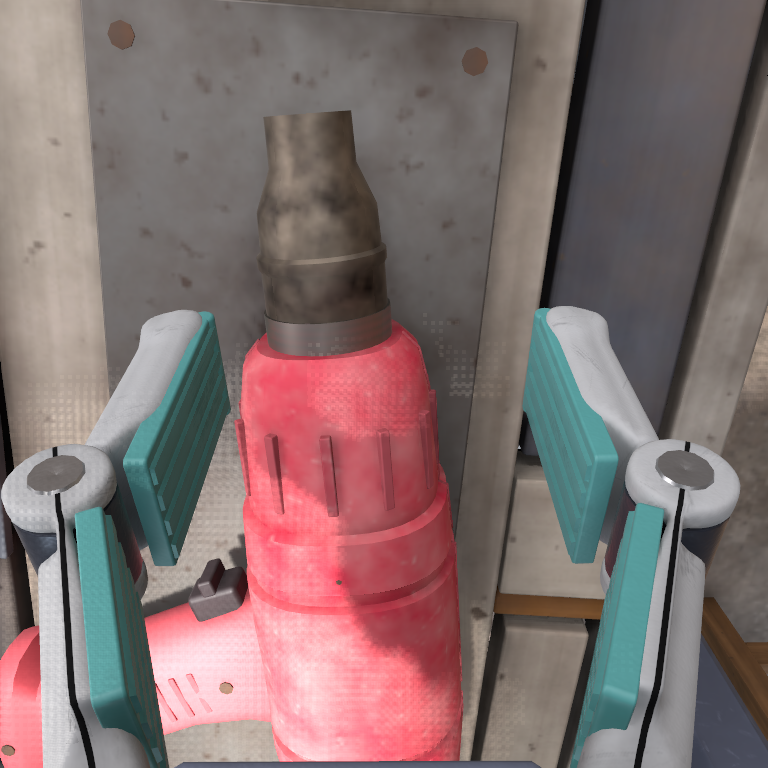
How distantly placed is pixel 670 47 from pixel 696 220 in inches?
2.23

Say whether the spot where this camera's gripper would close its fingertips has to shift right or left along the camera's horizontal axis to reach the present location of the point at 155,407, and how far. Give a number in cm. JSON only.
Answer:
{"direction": "left", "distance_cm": 3.5}

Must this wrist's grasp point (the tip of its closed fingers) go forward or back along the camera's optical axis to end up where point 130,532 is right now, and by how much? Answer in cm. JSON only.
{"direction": "back", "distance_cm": 2.8}

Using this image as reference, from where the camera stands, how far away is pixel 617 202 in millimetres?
241

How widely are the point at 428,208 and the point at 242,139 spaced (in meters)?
0.062

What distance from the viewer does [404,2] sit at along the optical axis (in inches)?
8.28

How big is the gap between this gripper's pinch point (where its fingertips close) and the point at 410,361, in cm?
6.0

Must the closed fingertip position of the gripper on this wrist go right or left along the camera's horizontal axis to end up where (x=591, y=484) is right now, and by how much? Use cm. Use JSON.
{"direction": "right", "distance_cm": 3.3}

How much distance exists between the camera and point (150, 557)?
0.903 feet

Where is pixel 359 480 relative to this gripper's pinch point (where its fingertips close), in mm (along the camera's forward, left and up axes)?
(55, 5, -25)

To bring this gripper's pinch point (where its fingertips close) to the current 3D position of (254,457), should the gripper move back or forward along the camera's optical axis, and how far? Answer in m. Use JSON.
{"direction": "forward", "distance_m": 0.062}

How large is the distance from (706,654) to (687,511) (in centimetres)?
66.2

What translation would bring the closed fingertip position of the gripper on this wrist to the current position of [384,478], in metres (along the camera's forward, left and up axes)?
(0.055, -0.002, -0.024)

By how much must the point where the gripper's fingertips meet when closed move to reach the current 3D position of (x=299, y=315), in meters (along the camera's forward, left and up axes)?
(0.051, 0.021, 0.020)

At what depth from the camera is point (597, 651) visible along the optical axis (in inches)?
3.50

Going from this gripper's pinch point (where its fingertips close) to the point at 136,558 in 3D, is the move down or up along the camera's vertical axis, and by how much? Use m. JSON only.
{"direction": "down", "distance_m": 0.026}

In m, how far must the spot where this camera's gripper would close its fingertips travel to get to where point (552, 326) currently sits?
0.036

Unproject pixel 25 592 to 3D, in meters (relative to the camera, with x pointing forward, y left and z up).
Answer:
(0.296, 0.151, -0.088)

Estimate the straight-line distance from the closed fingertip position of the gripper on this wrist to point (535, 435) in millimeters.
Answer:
33

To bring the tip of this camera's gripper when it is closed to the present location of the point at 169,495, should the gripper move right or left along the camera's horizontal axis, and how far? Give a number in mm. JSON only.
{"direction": "left", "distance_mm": 32}
